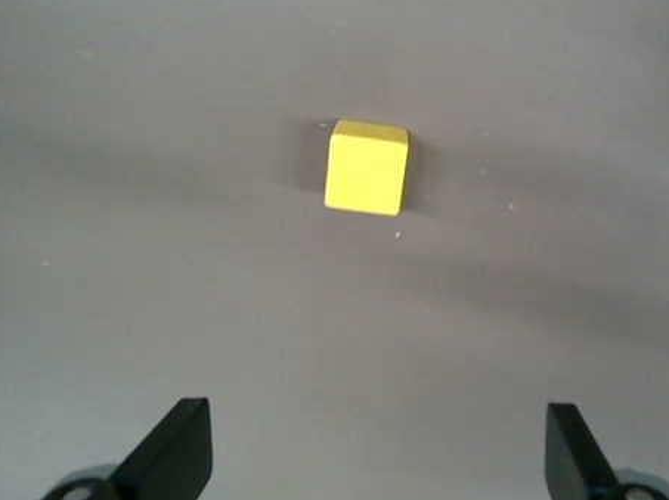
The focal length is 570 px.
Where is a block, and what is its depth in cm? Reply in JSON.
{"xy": [366, 168], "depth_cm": 36.7}
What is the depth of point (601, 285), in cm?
45.4
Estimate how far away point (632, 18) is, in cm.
38.6
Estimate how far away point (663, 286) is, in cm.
45.5
